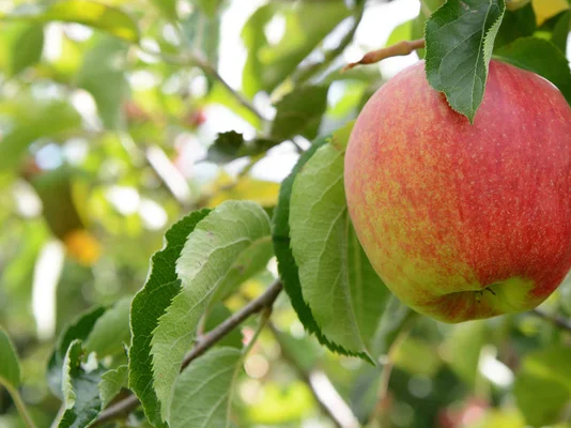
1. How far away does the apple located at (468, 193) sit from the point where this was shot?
32.9 cm
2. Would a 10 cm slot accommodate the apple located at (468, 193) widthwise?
Yes
